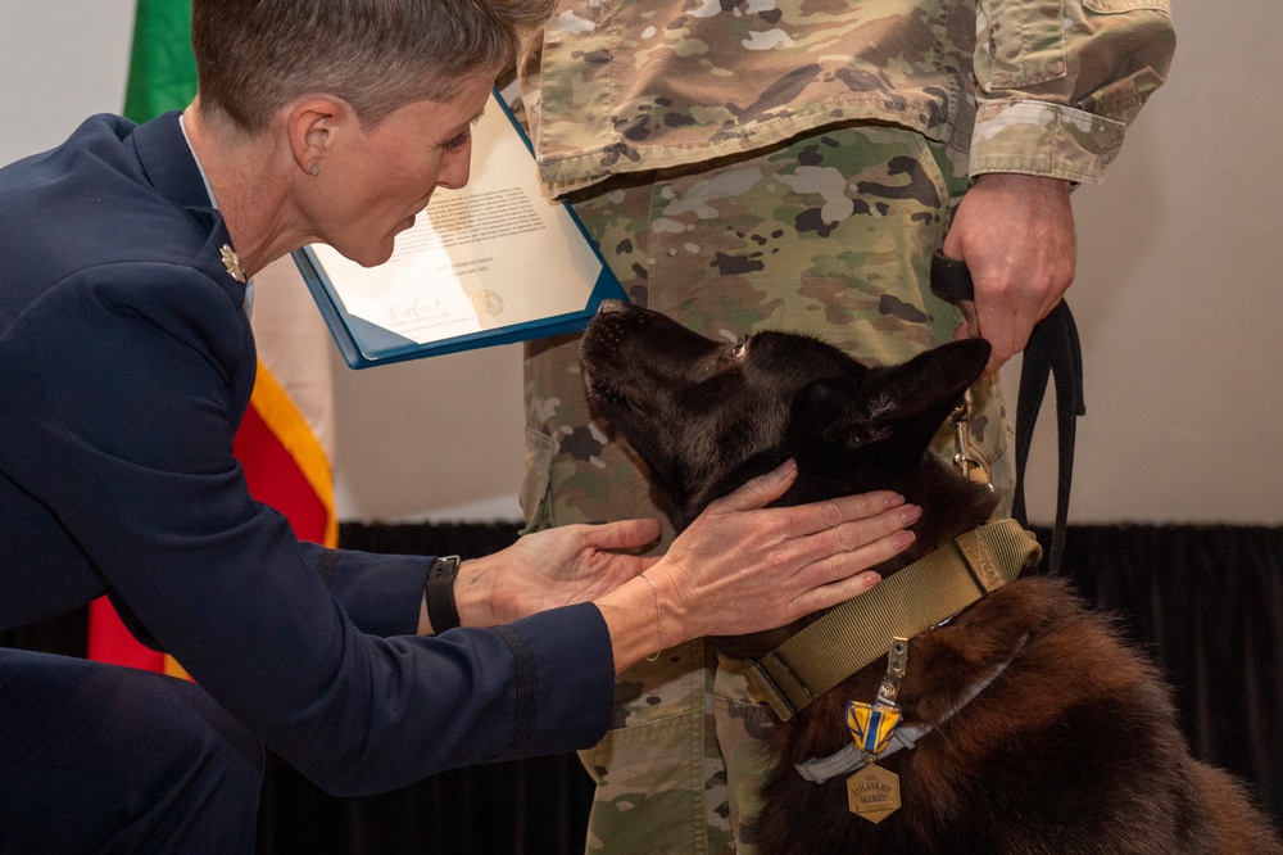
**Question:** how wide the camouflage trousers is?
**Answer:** The camouflage trousers is approximately 36 cm in width.

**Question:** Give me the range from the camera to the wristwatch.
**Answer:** The wristwatch is at a depth of 126 cm.

